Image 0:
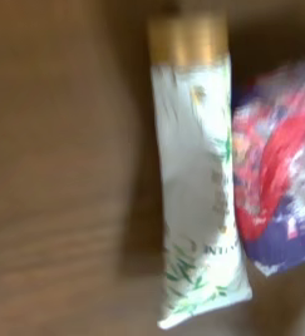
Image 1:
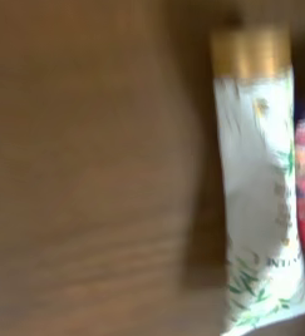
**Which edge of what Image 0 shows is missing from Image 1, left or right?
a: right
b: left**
a

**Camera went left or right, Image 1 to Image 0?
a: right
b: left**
a

